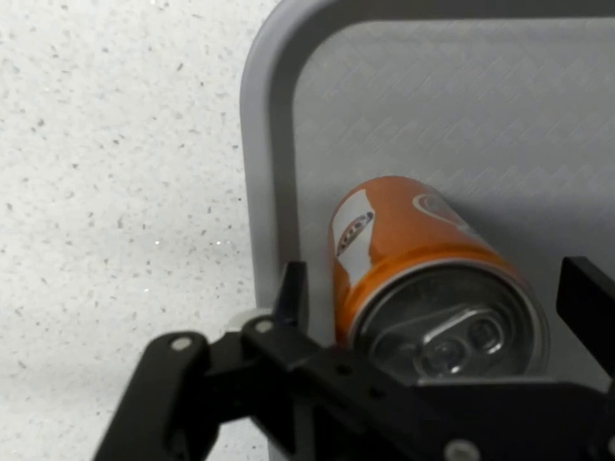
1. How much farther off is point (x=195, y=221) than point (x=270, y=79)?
Roughly 35 millimetres.
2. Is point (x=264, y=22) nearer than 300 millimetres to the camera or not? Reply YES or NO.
YES.
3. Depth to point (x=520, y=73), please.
Roughly 196 millimetres.
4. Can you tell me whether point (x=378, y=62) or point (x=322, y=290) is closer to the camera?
Point (x=378, y=62).
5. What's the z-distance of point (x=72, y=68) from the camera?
Roughly 202 millimetres.
